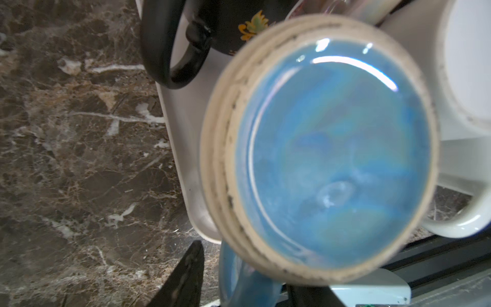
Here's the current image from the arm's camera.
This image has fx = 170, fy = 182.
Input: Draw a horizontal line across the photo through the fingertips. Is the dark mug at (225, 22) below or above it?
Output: above
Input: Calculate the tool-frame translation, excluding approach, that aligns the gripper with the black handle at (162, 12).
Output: left 0.032 m; up 0.105 m
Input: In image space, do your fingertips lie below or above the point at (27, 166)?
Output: below
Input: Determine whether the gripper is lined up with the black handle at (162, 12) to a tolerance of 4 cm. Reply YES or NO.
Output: NO
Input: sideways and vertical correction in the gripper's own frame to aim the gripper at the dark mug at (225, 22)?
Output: left 0.009 m; up 0.108 m
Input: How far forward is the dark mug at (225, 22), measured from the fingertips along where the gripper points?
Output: 0.070 m
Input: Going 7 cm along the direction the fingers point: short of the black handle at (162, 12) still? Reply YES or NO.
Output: NO
